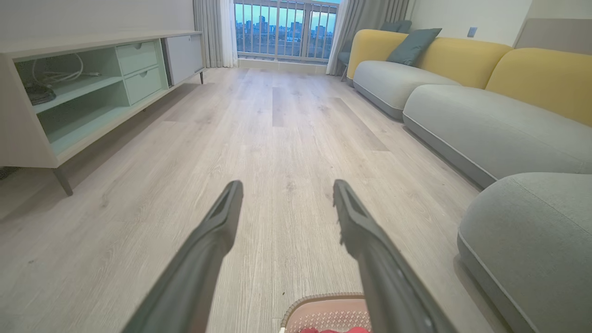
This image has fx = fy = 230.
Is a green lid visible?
no
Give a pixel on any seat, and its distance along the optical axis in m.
column 527, row 231, 0.48 meters
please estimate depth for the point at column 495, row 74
Estimated at 1.59 meters.
